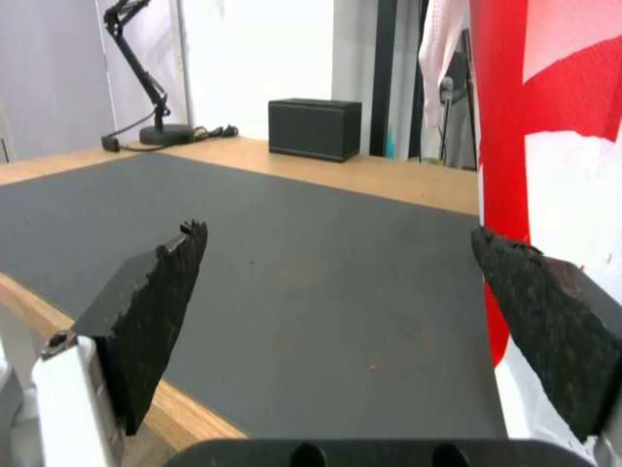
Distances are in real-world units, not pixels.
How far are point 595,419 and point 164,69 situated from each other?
1.217 metres

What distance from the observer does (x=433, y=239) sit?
0.410m

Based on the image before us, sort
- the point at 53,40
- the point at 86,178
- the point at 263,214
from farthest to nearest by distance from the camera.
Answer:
the point at 53,40
the point at 86,178
the point at 263,214

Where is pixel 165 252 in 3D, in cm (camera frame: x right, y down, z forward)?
(-4.5, 0.4, 9.7)

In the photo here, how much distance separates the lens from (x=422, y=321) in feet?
0.921

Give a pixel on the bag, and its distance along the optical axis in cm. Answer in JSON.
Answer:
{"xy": [558, 163], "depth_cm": 14.0}

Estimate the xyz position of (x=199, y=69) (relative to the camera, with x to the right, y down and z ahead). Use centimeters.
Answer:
(-36.9, -40.8, 103.8)

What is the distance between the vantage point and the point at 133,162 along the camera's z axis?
0.706 meters

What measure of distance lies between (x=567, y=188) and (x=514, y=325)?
0.232 feet

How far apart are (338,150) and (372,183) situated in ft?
0.496

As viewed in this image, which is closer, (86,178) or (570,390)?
(570,390)

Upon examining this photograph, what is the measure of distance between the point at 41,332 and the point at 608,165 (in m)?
0.424

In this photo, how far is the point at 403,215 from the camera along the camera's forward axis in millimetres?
474

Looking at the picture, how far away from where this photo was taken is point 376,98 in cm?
89.8

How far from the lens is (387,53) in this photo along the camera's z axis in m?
0.857

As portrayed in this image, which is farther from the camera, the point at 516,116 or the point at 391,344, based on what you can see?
the point at 391,344

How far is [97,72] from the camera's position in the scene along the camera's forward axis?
1.160m

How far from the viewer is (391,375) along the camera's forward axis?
0.232m
